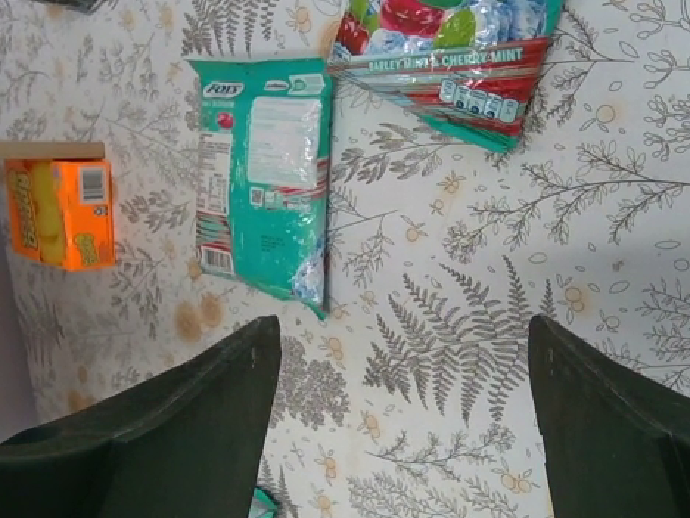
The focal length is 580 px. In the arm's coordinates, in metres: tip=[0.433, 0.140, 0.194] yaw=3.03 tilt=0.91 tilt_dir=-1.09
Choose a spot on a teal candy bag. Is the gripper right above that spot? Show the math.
Teal candy bag: at (264, 108)
Going straight down, the gripper lands at: (612, 249)
Offset right in the picture ≈ -0.228 m
Offset up in the picture ≈ 0.079 m
Picture right, in the arm's axes = (cos(yaw), sin(yaw)) = (cos(3.03), sin(3.03)) = (-0.994, 0.111)
Picture up, in the arm's axes = (-sin(yaw), cos(yaw)) = (-0.111, -0.994)
Move = offset right * picture right + offset up * picture up = -0.228 * (-0.994, 0.111) + 0.079 * (-0.111, -0.994) = (0.218, -0.104) m
Goal = tip + move = (0.433, 0.140) + (0.218, -0.104) = (0.651, 0.036) m
Distance to move = sqrt(0.218^2 + (-0.104)^2) = 0.242 m
Lined up (within 0.02 m)? 0.242 >= 0.02, so no
